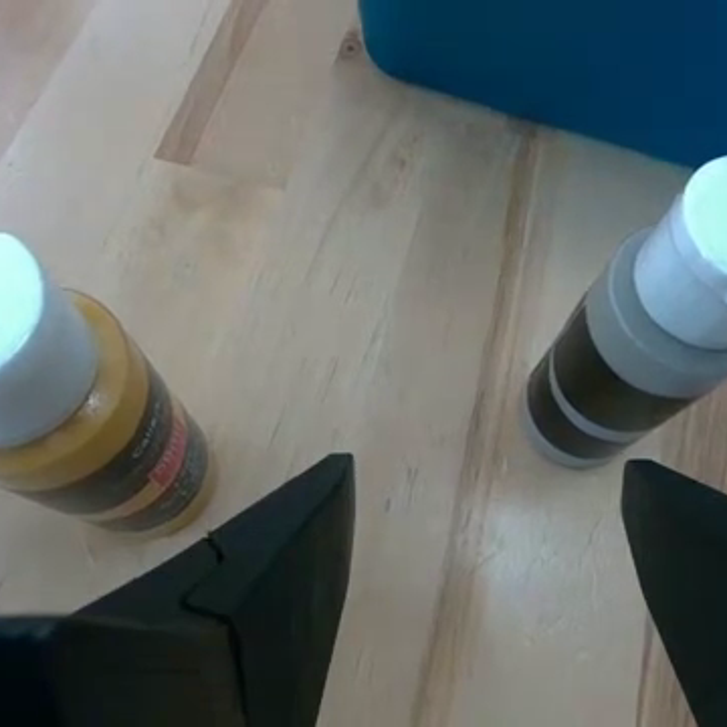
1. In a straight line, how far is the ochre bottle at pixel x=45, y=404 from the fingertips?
6.9 cm
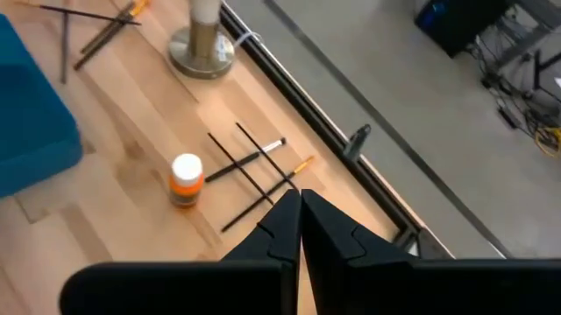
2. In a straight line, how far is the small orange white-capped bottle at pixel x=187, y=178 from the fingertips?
17.7 cm
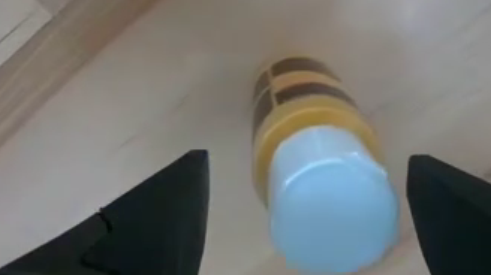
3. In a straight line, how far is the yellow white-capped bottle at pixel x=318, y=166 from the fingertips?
1.5 cm
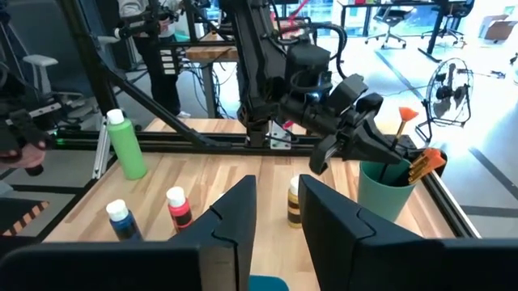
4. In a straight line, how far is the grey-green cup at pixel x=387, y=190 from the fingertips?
33.7 cm
